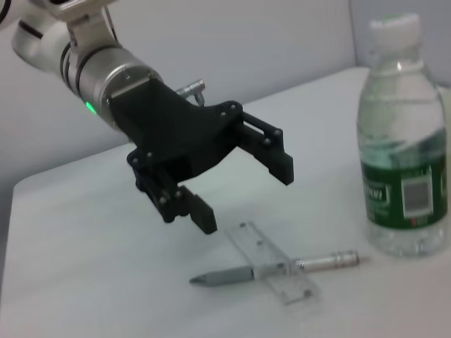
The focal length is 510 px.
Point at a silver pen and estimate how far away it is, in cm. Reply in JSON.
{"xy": [345, 258], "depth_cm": 40.5}
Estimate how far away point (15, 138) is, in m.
0.772
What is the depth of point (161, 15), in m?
0.767
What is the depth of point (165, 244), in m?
0.507
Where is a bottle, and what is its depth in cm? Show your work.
Pixel: (401, 119)
Endpoints: (392, 17), (412, 255)
Size in pixels = √((412 − 392)² + (255 − 17)²) = 239 px
Physical size ≈ 17.8 cm
Depth = focal length × physical size / size in pixels = 510 × 17.8 / 239 = 38.0 cm
